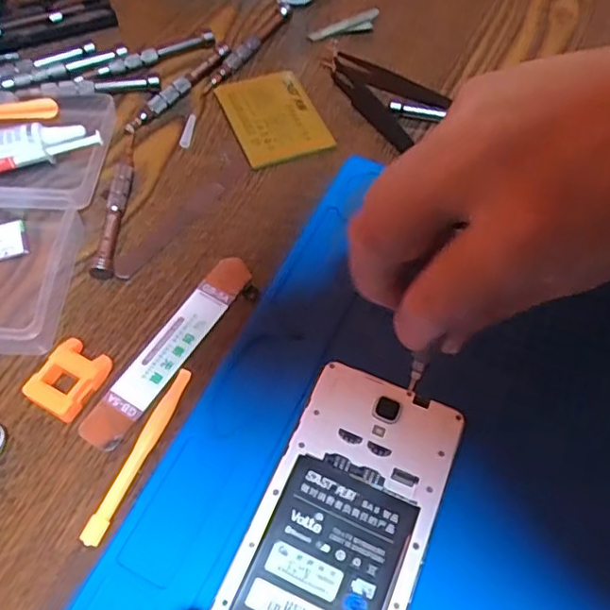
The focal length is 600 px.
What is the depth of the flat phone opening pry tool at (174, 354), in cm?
29.9
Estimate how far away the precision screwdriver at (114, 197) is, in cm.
34.2
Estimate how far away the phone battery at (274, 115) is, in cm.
38.3
